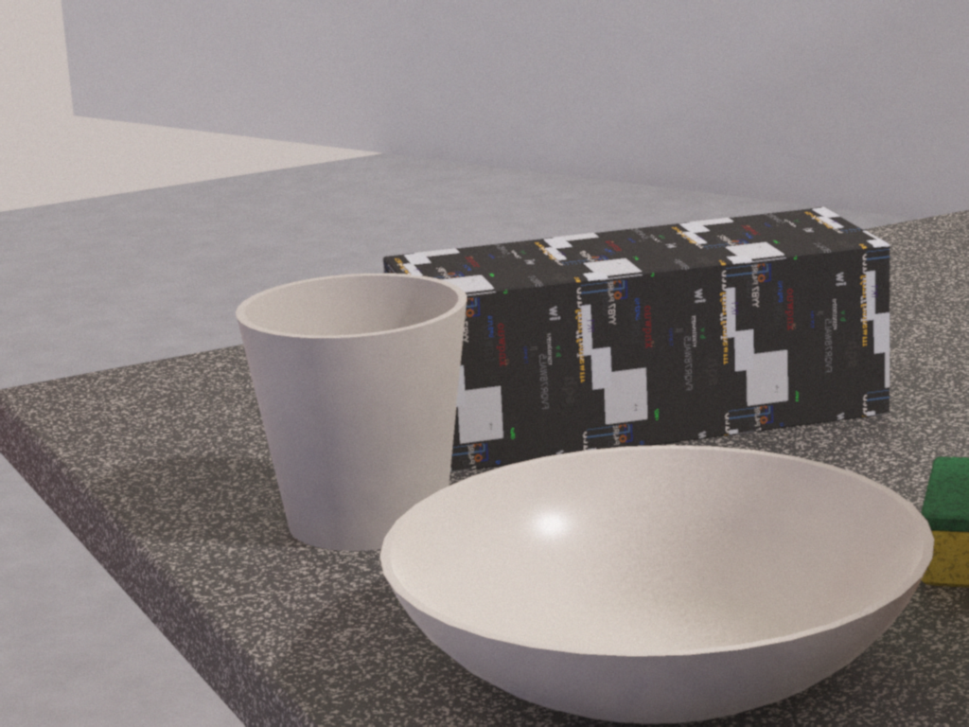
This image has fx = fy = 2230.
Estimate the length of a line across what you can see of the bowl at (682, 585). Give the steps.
True size ≈ 15.7 cm
Opposite edges: (391, 585), (918, 585)
Size in the image = 918 − 391 = 527 px
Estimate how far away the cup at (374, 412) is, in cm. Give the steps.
True size ≈ 7.1 cm
Opposite edges: (260, 412), (455, 412)
Size in the image = 455 − 260 = 195 px
Depth = focal length × true size / size in the image = 2230 × 7.1 / 195 = 81.2 cm
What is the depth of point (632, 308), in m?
0.890
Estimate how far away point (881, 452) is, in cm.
88.8
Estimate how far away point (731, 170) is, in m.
4.905
